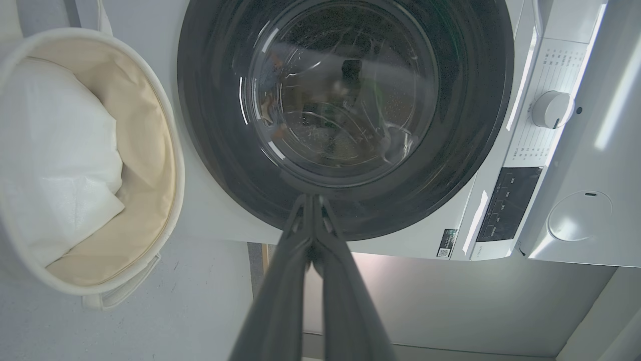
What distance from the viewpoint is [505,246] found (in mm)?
398

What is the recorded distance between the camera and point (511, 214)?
1.247ft
